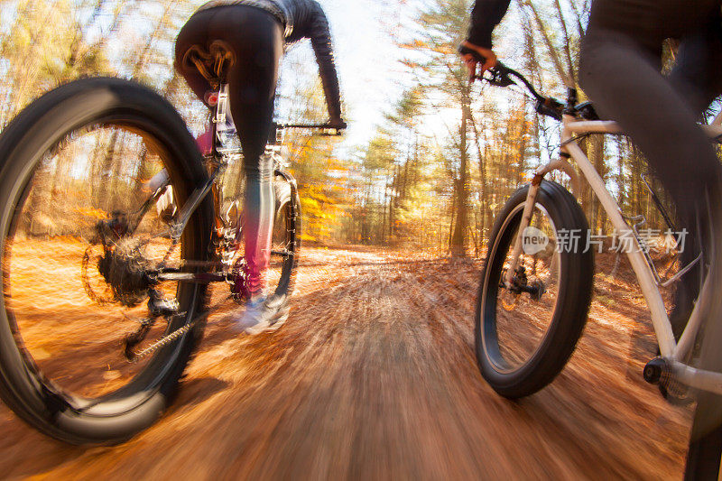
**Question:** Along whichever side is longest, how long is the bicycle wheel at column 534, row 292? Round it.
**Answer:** Approximately 0.7 m

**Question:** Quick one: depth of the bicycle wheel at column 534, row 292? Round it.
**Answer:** Approximately 1.3 m

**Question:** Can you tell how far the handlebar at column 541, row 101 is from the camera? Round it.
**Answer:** Approximately 1.4 m

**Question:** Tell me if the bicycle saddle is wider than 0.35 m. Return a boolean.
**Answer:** False

